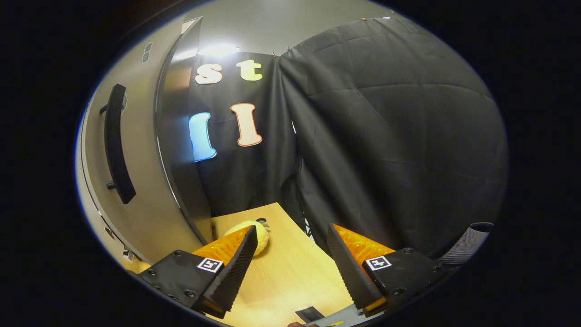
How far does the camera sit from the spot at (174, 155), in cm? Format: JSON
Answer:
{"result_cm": 29.7}
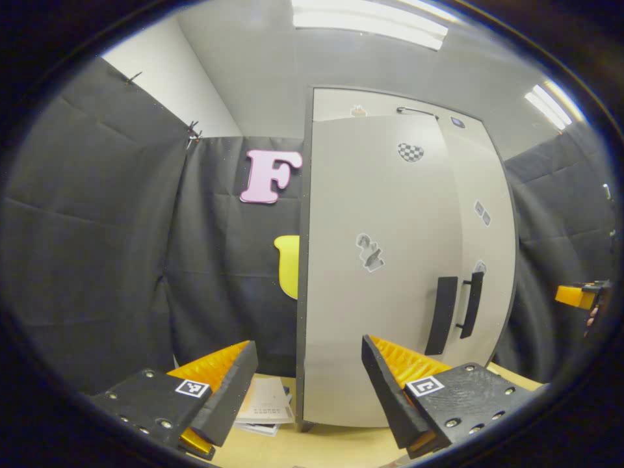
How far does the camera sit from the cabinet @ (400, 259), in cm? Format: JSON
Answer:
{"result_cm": 31.2}
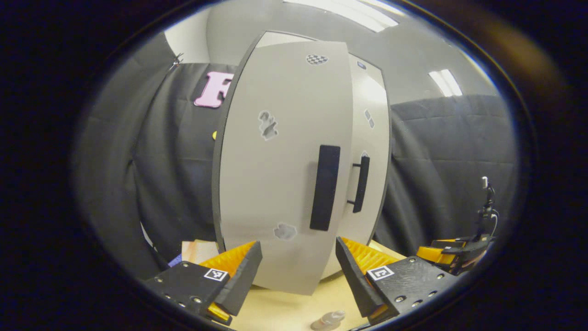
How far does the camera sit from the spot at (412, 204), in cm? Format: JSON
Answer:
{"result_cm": 79.6}
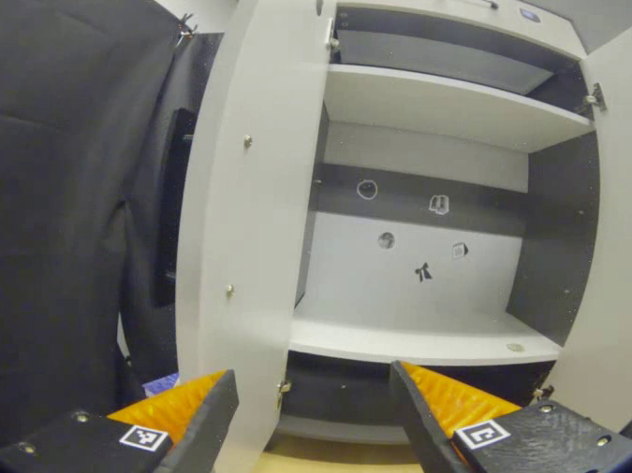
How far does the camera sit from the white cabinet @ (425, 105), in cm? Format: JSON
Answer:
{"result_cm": 46.3}
